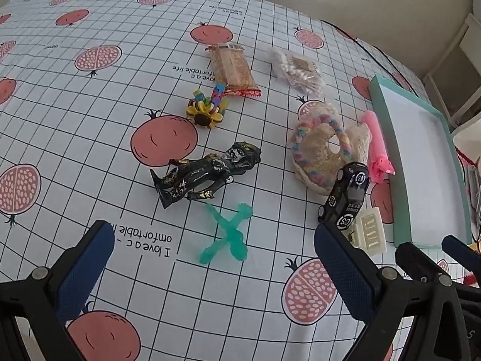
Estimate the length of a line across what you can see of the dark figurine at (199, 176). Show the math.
Real span ≈ 10.1 cm
Edges: (155, 188), (260, 160)
Apparent span = √((260 − 155)² + (188 − 160)²) = 109 px
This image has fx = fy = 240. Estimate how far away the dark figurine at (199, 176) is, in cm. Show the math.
Depth = focal length × real span / apparent span = 240 × 10.1 / 109 = 22.2 cm
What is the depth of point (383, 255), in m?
0.212
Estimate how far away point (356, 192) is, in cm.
18.8
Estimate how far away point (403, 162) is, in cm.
28.3
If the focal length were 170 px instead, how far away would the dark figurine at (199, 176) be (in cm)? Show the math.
Depth = focal length × real span / apparent span = 170 × 10.1 / 109 = 15.8 cm
